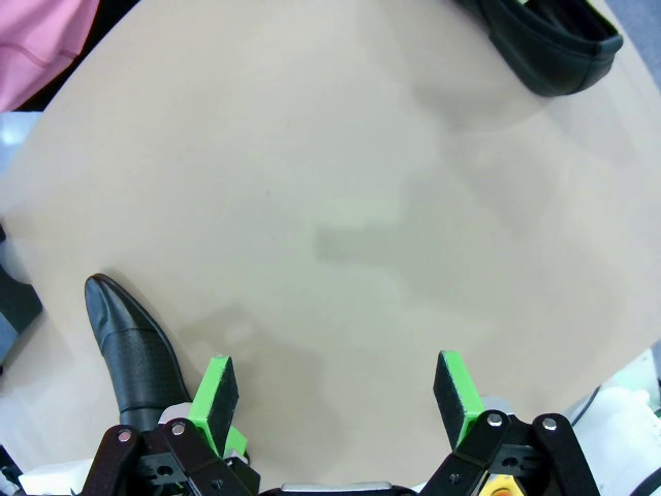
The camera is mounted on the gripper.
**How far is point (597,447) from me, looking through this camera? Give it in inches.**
14.4

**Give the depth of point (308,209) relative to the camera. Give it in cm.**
31.1

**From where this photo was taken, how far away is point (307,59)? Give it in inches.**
11.2

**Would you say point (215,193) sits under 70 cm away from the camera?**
yes

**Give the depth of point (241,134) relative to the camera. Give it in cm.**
30.6

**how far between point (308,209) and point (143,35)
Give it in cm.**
25.1

